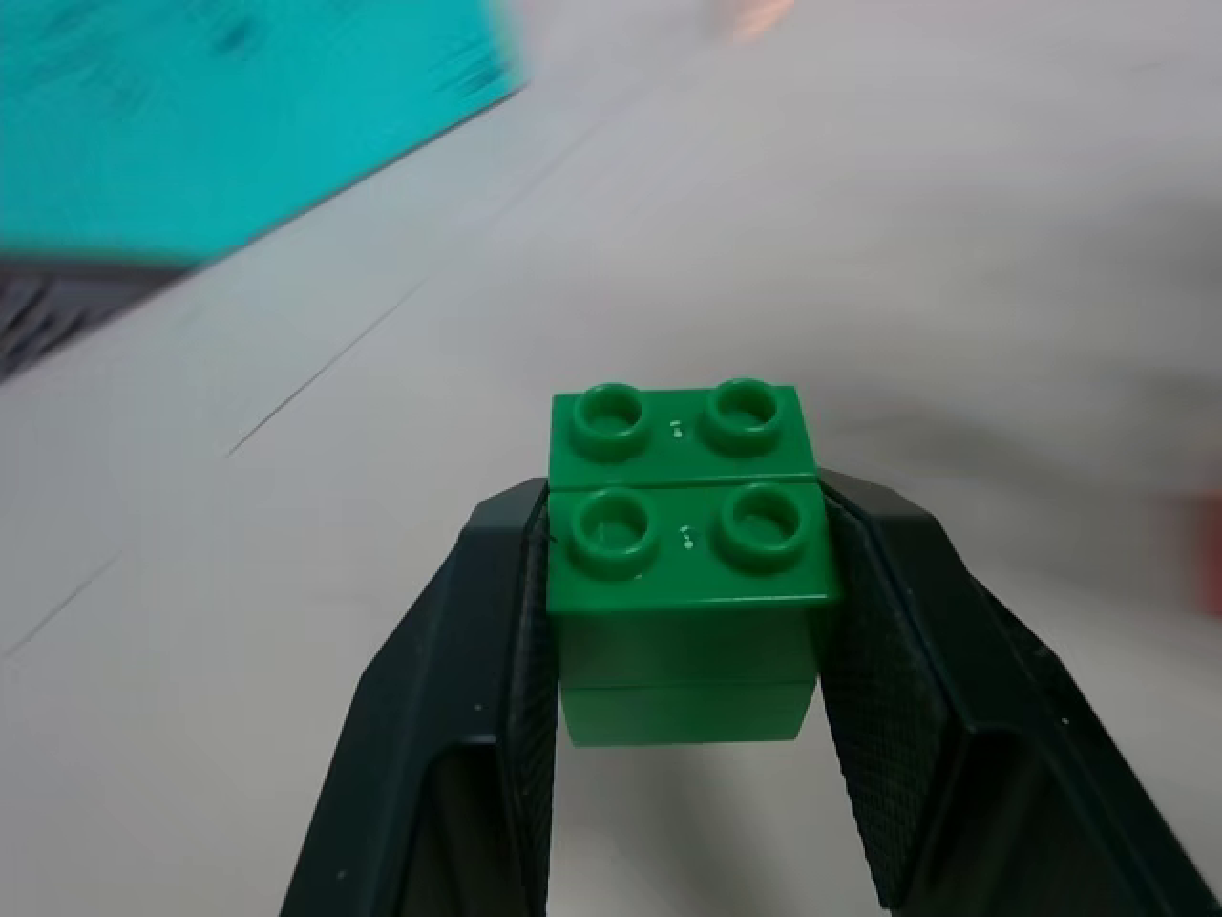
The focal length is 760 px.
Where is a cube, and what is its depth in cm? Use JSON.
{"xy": [684, 562], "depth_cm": 7.8}
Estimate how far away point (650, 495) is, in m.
0.08
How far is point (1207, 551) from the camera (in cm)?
14.7
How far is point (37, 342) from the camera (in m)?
0.34
